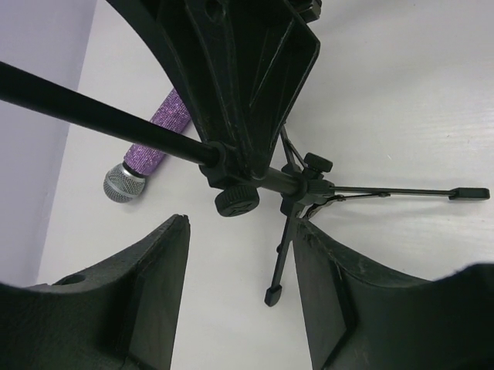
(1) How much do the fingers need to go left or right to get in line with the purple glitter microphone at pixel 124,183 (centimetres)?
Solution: left by 15.4
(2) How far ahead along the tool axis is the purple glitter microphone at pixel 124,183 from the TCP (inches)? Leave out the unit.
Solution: 6.8
